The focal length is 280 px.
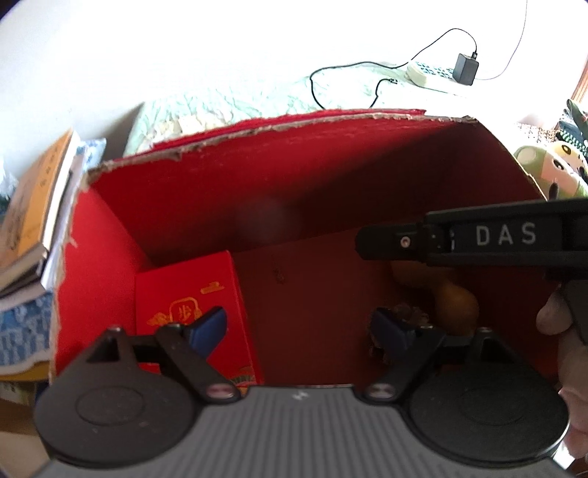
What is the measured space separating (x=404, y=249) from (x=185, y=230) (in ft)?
0.53

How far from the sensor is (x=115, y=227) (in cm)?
16.2

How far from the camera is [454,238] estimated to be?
3.17 inches

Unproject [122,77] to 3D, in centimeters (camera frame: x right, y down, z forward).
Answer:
(-35.0, -32.2, 36.6)

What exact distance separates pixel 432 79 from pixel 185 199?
546 millimetres

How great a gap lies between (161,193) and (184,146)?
0.04 metres

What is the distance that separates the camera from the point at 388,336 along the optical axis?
0.11 metres

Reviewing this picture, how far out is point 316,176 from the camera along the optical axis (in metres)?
0.19

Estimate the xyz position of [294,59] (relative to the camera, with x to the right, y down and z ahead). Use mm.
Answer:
(-19, -379, 467)

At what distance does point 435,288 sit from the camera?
21.5 centimetres

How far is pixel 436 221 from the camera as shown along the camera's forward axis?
0.08 m

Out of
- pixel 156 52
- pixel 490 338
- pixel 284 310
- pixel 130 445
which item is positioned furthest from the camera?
pixel 156 52

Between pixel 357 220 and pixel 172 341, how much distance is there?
206 mm

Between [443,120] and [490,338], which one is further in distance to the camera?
[443,120]

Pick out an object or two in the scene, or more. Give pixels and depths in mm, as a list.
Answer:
- big red cardboard box [257, 184]: 184 mm

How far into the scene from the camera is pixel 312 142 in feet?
0.54

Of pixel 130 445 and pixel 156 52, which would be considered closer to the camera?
pixel 130 445

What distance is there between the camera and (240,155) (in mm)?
159
